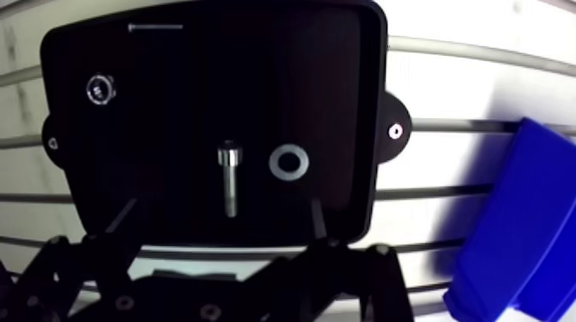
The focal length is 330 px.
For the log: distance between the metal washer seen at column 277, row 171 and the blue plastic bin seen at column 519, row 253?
0.170 m
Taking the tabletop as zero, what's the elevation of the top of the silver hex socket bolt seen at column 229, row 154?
0.016 m
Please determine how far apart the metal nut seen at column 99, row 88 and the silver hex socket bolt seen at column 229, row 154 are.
0.089 m
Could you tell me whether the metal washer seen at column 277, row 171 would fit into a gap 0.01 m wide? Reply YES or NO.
NO
